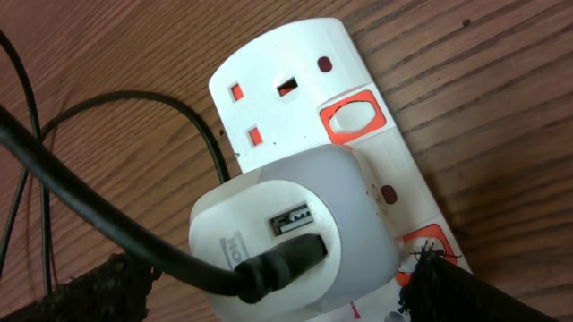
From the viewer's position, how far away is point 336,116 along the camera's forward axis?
4.38 inches

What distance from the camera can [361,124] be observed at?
0.359 ft

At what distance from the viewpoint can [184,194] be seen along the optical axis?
17.7cm

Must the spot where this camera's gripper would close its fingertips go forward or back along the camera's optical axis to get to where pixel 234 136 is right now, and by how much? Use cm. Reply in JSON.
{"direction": "forward", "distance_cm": 3.5}

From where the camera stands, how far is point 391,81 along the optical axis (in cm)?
12.7

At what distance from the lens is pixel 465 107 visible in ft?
0.378

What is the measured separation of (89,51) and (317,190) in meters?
0.223

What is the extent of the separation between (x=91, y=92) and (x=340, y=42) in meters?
0.192

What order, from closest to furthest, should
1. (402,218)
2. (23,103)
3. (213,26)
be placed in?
(402,218), (213,26), (23,103)

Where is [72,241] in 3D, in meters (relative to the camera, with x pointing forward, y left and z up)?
(0.224, 0.165, -0.064)

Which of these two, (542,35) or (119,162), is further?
(119,162)

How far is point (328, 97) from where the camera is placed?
11.2 centimetres

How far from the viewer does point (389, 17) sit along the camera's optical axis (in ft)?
0.418

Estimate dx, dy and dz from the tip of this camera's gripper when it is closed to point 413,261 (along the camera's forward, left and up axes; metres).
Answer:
(0.005, -0.045, -0.001)

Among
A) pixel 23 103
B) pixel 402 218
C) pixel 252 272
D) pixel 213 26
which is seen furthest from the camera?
pixel 23 103

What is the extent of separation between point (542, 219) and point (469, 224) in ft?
0.075

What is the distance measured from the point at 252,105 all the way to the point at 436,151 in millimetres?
80

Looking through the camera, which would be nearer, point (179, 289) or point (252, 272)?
point (252, 272)

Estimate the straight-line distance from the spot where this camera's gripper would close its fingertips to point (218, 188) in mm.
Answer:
34

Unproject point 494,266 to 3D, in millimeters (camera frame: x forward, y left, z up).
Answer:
(110, -81, -41)

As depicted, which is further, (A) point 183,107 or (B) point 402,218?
(A) point 183,107

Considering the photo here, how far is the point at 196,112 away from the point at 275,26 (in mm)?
67

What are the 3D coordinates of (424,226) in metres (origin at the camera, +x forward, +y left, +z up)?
(0.101, -0.049, -0.024)

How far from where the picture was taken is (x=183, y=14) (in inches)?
6.94

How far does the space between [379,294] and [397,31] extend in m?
0.108

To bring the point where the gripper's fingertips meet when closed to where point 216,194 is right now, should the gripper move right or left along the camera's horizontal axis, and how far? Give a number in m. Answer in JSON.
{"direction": "left", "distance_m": 0.023}

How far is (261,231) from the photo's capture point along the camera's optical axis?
3.40 inches
